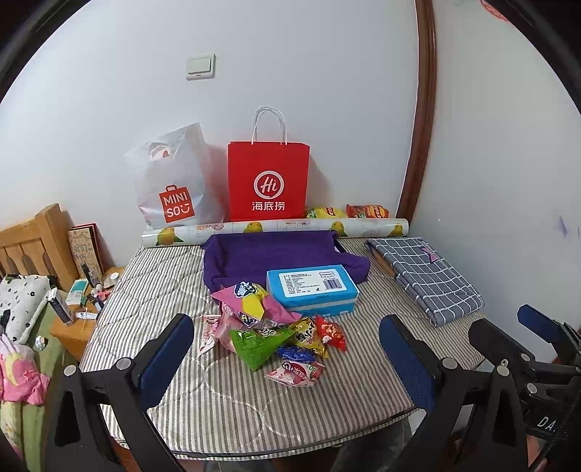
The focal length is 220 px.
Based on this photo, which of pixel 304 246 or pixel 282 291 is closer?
pixel 282 291

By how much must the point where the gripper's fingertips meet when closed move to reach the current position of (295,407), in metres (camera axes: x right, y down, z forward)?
(0.013, 0.175, 0.118)

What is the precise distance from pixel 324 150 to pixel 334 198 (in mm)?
187

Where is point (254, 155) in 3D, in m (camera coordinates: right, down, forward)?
(-0.085, -0.259, 0.556)

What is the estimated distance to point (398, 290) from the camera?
47.9 cm

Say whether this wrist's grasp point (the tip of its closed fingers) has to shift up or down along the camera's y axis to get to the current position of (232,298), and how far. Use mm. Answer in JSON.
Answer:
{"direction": "down", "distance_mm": 32}

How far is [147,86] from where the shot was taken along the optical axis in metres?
0.44

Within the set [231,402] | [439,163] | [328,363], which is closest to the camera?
[231,402]

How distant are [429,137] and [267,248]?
74.3cm

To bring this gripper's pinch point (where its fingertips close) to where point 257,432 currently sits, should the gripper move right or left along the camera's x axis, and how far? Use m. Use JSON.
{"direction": "left", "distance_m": 0.036}

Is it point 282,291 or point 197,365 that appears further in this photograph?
point 282,291

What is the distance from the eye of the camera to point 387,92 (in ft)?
1.92

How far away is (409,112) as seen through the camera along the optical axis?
0.64 metres

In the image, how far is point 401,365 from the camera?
0.261 ft

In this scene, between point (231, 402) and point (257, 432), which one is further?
point (231, 402)

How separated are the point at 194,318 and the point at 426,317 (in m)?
0.47

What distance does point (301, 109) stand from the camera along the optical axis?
1.951ft

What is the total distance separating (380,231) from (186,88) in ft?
2.54

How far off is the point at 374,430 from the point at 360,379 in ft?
0.29

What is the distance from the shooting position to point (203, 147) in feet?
1.72

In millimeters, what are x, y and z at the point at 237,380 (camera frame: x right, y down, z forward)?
(-71, 186, 280)

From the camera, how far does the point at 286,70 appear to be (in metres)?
0.51

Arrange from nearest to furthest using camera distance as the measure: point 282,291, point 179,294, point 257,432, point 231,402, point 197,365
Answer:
point 257,432, point 231,402, point 197,365, point 282,291, point 179,294

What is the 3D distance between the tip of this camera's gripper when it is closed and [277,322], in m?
0.18

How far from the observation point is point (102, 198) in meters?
0.59

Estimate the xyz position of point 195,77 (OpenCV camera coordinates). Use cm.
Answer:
(-26.7, -51.9, 46.7)

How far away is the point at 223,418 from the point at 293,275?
10.79 inches
